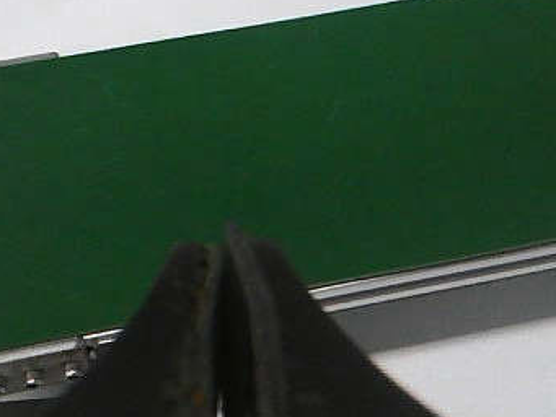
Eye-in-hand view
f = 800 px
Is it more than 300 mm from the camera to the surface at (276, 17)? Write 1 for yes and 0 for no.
1
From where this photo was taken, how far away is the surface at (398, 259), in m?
approx. 0.327 m
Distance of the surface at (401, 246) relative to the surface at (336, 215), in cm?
approx. 2.9 cm
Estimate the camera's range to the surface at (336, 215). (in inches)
approx. 13.3 in
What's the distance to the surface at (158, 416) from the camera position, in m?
approx. 0.071 m
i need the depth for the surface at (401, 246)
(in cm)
approx. 33.0 cm
